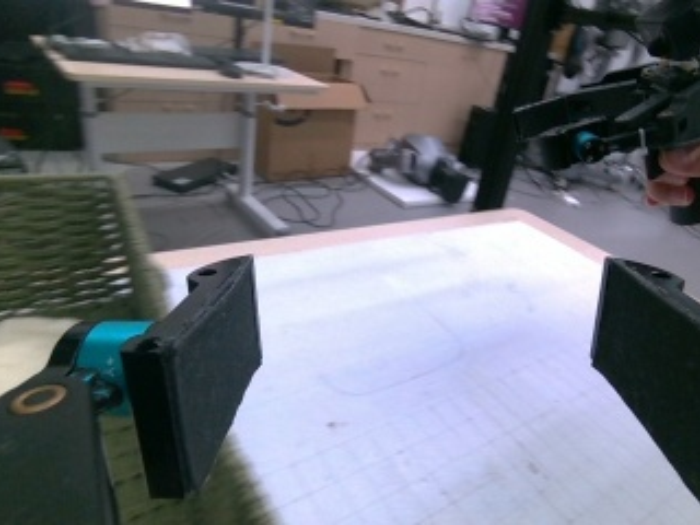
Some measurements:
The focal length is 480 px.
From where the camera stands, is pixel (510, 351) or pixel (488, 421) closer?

Pixel (488, 421).

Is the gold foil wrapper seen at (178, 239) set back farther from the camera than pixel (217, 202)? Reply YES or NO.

Not visible.

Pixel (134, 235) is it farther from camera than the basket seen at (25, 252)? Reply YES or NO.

NO.

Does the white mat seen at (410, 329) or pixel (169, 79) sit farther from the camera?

Pixel (169, 79).

